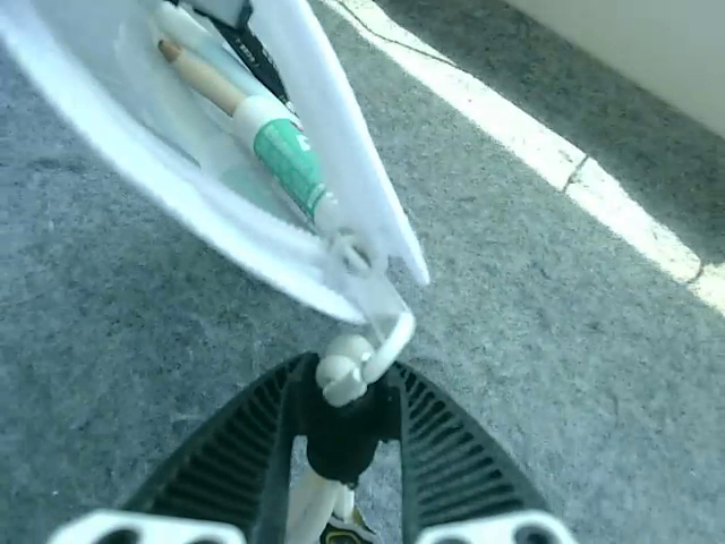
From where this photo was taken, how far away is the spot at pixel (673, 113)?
0.386 m
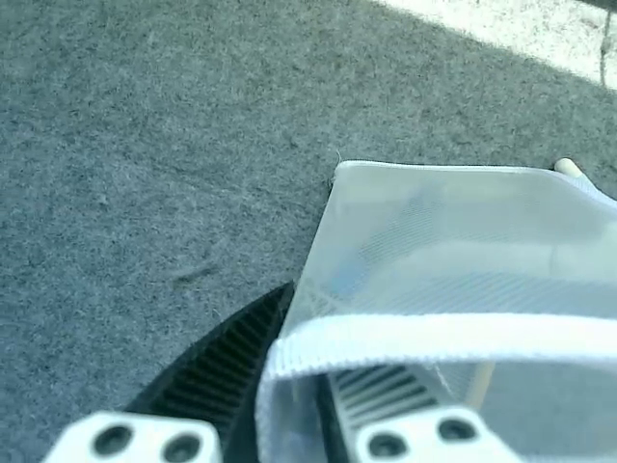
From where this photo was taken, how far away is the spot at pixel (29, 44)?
0.290 m
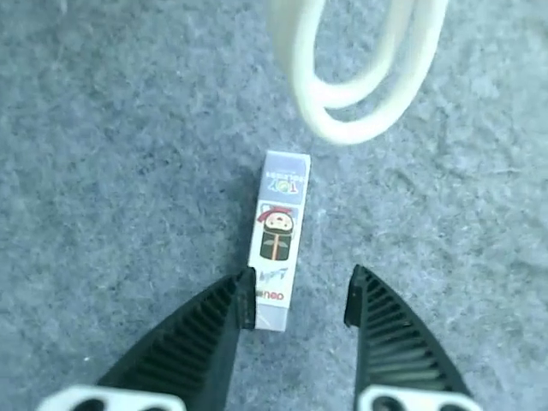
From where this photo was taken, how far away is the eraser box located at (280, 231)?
0.129 m
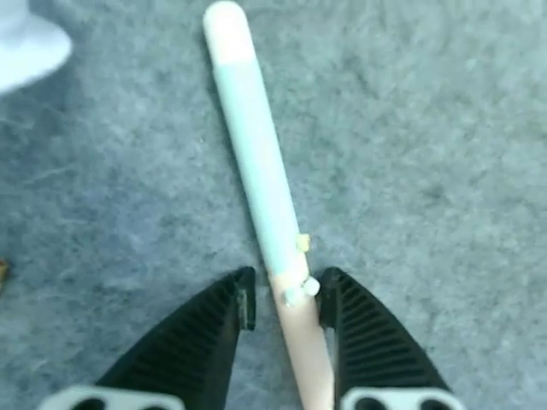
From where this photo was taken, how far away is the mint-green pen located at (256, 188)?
0.107 m
